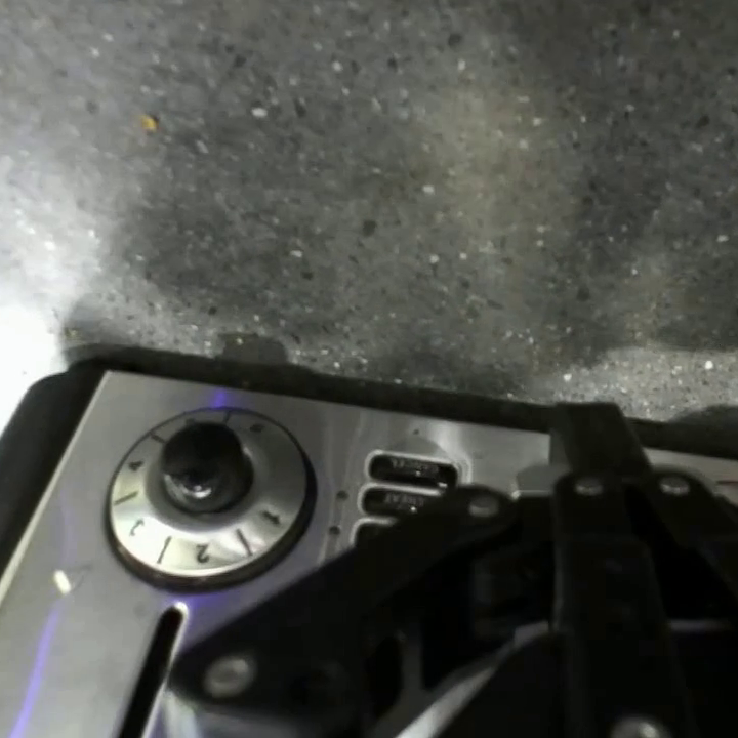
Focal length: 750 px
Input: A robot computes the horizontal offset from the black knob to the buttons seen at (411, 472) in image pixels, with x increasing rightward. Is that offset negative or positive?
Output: positive
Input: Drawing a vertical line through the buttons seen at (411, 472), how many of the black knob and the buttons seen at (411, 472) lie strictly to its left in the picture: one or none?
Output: one
